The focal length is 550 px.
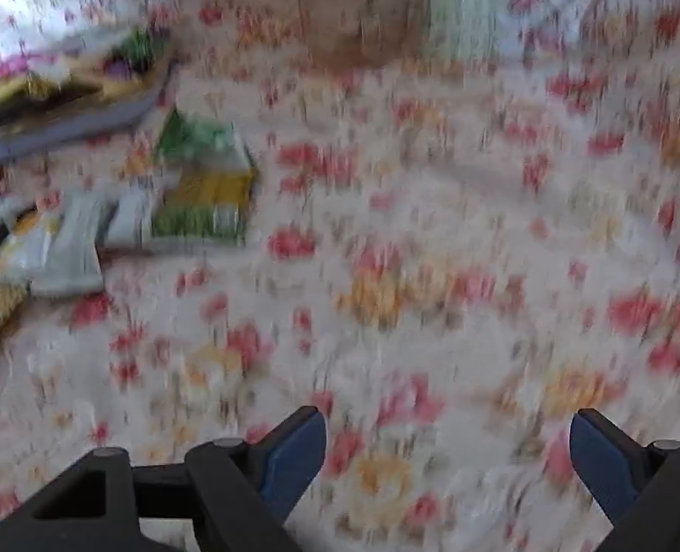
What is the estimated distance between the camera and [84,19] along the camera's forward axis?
52.5 centimetres

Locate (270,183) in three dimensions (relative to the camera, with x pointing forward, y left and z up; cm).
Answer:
(33.4, 4.3, 5.6)

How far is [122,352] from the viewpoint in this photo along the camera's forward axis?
0.242 meters

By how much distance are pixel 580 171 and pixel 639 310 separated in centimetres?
12.2

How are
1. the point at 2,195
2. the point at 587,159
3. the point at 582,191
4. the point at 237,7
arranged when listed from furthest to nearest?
the point at 237,7
the point at 2,195
the point at 587,159
the point at 582,191

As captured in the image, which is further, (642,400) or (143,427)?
(143,427)

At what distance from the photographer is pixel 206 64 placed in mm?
496

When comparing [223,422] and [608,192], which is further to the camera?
[608,192]

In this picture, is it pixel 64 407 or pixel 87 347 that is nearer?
pixel 64 407

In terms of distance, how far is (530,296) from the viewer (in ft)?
0.794

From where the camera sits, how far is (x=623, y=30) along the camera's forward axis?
0.364 m

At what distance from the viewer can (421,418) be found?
20.4 centimetres

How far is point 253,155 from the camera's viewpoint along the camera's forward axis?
14.17 inches

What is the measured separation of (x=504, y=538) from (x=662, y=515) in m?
0.118

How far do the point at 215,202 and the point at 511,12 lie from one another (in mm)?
334

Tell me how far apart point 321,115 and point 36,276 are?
0.223m

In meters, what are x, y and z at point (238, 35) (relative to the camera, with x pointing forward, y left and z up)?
(0.538, 0.115, 0.248)

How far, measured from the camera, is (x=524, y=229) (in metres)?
0.275

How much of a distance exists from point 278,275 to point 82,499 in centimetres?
19.5

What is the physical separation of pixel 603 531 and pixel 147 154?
0.362 m

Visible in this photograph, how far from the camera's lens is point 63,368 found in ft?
0.784

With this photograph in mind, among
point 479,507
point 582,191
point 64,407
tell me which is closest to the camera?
point 479,507

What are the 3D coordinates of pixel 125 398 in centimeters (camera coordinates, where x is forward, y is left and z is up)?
(22.3, 9.4, -5.1)
